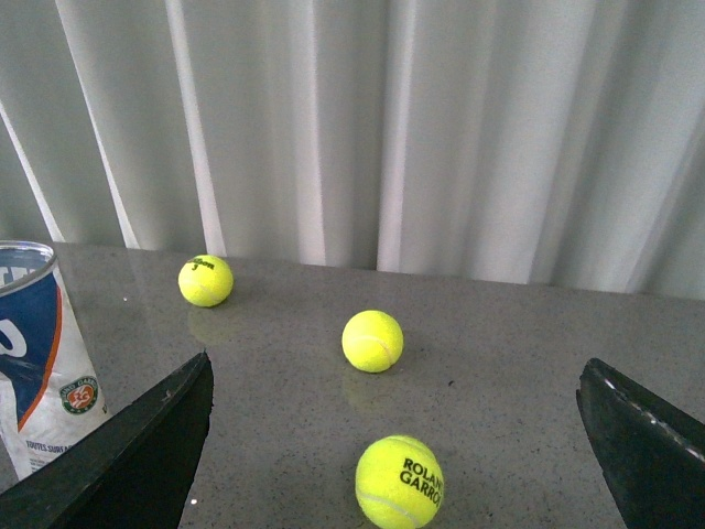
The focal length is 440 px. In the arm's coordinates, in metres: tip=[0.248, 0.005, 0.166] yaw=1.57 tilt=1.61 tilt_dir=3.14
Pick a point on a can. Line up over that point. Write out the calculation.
Can: at (44, 353)
Spot straight below the gripper: below the picture
Offset right in the picture ≈ -0.179 m
Offset up in the picture ≈ 0.112 m
Picture right, in the arm's axes = (cos(yaw), sin(yaw)) = (cos(1.57), sin(1.57)) = (0.001, 1.000)
Picture up, in the arm's axes = (-sin(yaw), cos(yaw)) = (-1.000, 0.001)
Move = offset right × picture right + offset up × picture up = -0.179 × (0.001, 1.000) + 0.112 × (-1.000, 0.001) = (-0.112, -0.179) m
Target = tip + move = (0.248, 0.005) + (-0.112, -0.179) = (0.136, -0.174) m
Length of the move = √((-0.112)² + (-0.179)²) = 0.211 m
Lined up before moving (within 0.02 m)? 0.211 ≥ 0.02, so no
